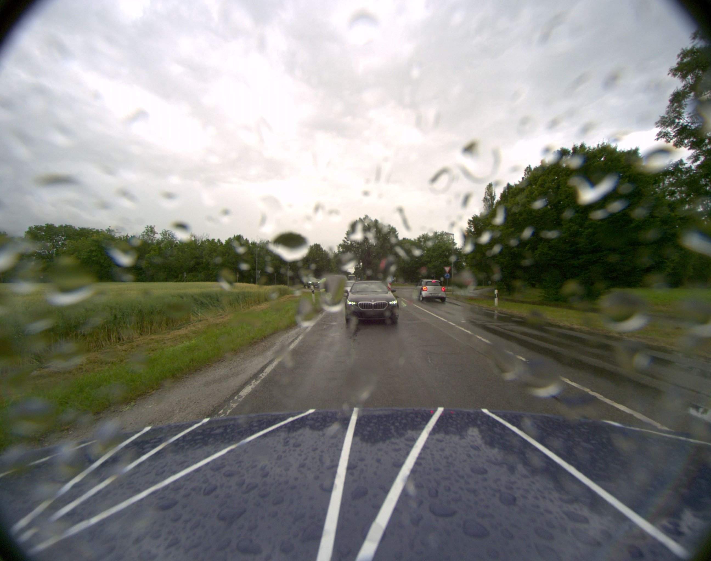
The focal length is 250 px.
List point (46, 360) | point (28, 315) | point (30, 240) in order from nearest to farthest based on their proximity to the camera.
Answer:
point (46, 360) → point (28, 315) → point (30, 240)

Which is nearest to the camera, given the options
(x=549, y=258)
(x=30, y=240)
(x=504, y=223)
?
(x=549, y=258)

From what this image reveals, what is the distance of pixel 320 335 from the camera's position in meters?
7.45

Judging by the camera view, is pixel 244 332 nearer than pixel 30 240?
Yes

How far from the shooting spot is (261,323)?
9229 millimetres

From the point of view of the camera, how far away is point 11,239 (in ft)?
224

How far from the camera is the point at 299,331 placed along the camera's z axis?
8244 mm

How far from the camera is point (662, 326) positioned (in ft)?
28.2

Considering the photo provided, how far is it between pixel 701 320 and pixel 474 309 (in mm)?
8291

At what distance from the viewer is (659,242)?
12.9 m

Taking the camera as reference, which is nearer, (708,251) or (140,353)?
(140,353)

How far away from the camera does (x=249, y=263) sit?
187 feet

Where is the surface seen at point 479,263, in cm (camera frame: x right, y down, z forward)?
(1171, -191, 2385)

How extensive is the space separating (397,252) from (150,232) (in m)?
60.3

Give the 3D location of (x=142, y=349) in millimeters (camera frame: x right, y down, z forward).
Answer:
(-5592, 1718, 6523)

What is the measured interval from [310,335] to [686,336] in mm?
10921

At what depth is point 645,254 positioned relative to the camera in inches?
518

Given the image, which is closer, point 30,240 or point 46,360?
point 46,360

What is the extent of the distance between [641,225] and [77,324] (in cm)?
2308

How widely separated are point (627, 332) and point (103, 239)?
84.6 m

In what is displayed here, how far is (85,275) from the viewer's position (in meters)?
61.9

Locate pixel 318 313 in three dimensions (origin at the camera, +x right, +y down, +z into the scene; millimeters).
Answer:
(-1819, 1441, 11891)

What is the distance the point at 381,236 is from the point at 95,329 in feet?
121
